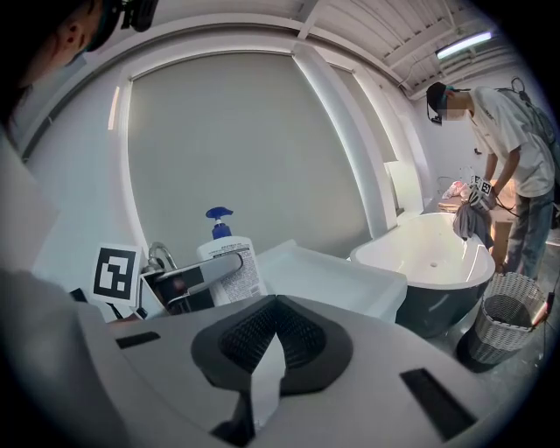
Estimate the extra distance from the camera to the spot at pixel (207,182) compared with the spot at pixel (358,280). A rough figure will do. 37 centimetres
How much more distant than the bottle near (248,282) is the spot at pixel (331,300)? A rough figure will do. 9 centimetres
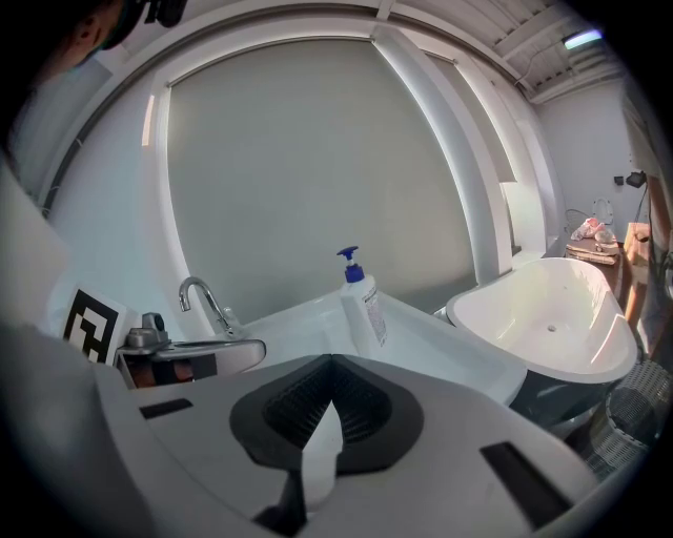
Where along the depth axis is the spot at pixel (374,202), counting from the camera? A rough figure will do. 69 centimetres
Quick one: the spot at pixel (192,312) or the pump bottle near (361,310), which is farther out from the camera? the spot at pixel (192,312)
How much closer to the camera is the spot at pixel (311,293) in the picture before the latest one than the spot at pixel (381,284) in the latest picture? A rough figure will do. 42 centimetres
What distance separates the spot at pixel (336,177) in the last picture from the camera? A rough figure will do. 65 centimetres
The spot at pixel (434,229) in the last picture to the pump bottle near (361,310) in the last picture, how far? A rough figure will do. 77 centimetres
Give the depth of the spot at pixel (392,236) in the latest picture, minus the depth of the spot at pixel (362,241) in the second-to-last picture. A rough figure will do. -29 centimetres
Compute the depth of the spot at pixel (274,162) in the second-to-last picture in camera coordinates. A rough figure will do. 76 centimetres
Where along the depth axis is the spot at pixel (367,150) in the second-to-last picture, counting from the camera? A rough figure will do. 81 centimetres
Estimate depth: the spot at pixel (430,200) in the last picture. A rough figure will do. 74 centimetres
